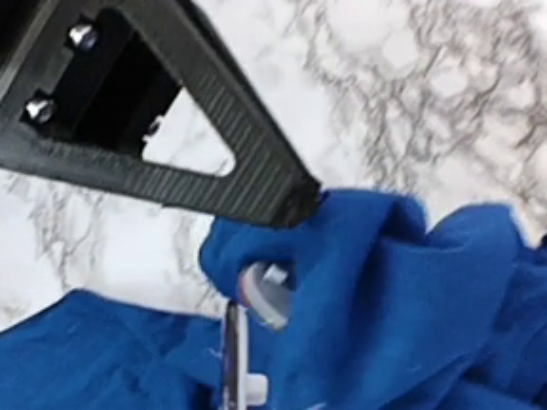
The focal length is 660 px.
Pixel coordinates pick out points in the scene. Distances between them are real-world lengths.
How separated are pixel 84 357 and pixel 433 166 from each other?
0.738ft

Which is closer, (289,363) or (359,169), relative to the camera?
(289,363)

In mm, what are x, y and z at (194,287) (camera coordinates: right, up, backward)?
(-44, -47, -364)

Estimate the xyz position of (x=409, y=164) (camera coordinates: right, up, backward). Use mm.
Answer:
(74, 22, -351)

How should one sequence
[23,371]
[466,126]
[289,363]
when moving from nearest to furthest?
[289,363], [466,126], [23,371]

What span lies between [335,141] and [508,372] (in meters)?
0.196

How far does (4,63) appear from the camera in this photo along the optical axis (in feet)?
0.500

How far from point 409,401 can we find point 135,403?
0.626 ft

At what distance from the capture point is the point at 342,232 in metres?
0.184

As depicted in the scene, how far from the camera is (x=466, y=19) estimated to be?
38.6 cm

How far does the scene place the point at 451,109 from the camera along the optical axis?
0.357 metres

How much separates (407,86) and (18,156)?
0.273m

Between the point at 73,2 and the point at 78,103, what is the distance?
27 mm

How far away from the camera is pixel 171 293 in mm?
369

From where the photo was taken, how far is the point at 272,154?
15.1cm

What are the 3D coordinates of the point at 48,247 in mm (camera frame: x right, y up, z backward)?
(-156, -31, -437)

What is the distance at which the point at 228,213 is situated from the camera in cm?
15.5

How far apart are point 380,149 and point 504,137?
0.070 meters

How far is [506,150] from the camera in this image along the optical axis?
32.8 cm

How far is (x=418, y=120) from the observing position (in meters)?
0.363

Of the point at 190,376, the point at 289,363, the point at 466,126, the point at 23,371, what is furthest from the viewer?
the point at 23,371

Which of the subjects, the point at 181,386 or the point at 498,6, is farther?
the point at 498,6
